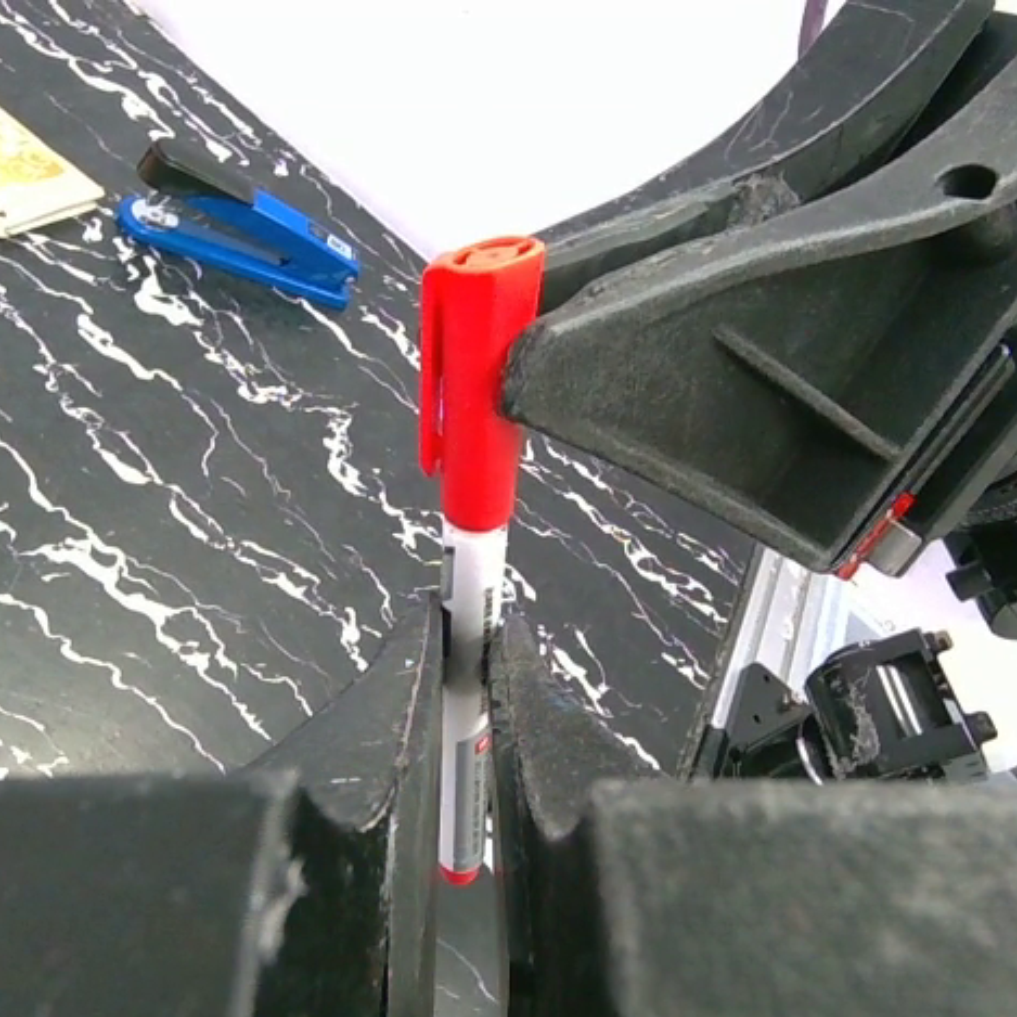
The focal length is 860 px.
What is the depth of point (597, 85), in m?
0.613
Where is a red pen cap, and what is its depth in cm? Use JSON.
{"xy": [480, 293], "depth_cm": 10.1}
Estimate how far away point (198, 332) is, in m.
0.505
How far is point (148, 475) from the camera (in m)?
0.429
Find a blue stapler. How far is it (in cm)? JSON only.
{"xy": [254, 237], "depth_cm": 54.0}
